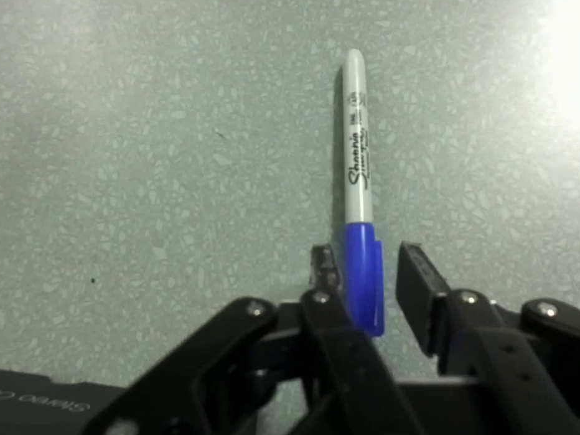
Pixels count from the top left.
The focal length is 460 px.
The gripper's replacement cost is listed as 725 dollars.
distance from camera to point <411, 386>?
approximately 9.5 centimetres
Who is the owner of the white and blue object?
The photo cannot tell who owns it.
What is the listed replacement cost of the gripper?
725 dollars
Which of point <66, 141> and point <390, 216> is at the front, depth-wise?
point <390, 216>
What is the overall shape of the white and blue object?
A long, thin cylinder
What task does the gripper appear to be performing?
Grasping a marker
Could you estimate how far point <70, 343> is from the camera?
approximately 23.3 centimetres
